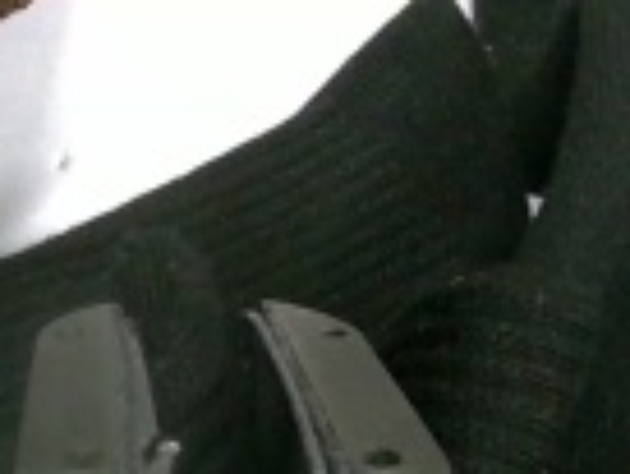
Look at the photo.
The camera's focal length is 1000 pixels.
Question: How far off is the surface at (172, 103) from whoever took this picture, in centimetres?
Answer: Depth: 17.1cm.

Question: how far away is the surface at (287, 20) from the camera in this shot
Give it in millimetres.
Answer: 187mm or so.

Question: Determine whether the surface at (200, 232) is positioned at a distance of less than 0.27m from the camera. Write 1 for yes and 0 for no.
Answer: 1

